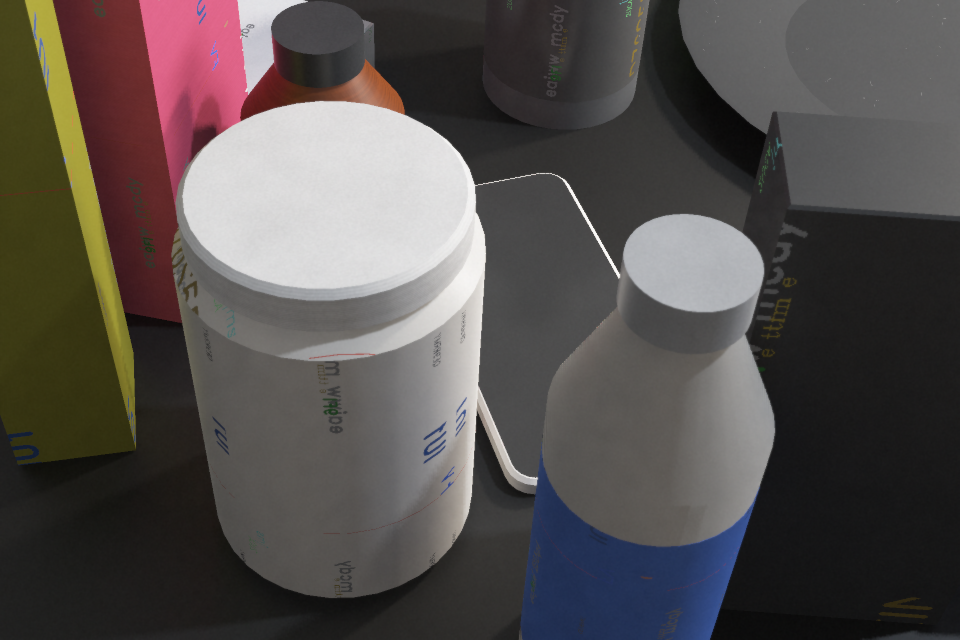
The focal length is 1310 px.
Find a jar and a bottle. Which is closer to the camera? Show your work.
Jar: pixel (333, 341), depth: about 32.3 cm
Bottle: pixel (652, 446), depth: about 29.2 cm
Compare the depths: 29.2 < 32.3
Closer: bottle
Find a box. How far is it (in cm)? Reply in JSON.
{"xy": [856, 370], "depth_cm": 32.8}
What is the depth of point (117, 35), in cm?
39.5
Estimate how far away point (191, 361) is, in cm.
36.1
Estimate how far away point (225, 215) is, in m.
0.33
